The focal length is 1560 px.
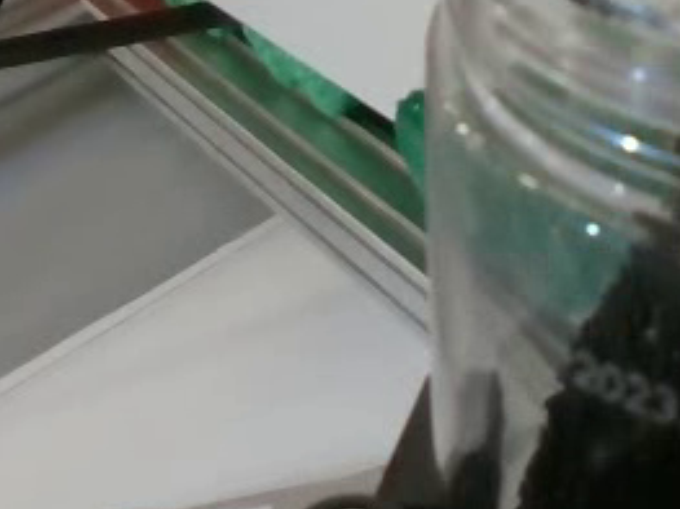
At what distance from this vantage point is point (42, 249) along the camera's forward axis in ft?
3.278

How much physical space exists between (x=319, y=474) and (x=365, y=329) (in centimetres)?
10.5

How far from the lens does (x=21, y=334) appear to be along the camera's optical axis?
93.9 centimetres

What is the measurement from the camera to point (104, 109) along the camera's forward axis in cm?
111.3

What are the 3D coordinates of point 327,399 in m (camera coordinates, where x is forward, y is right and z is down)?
(0.831, -0.007, 0.077)

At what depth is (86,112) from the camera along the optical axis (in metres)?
1.115

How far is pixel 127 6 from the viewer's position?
1.080 metres

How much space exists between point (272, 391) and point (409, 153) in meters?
0.506

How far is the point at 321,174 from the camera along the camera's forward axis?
862 millimetres

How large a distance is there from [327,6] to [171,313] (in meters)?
0.322

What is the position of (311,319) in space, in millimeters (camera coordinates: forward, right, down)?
(886, -16, 37)

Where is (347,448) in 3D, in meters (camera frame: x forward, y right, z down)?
(0.800, 0.004, 0.098)

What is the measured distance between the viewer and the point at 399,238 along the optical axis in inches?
31.44

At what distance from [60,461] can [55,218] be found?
22.2 cm

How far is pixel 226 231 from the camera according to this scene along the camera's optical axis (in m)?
0.967

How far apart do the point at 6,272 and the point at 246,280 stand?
166 millimetres

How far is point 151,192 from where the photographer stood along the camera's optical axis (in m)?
1.018
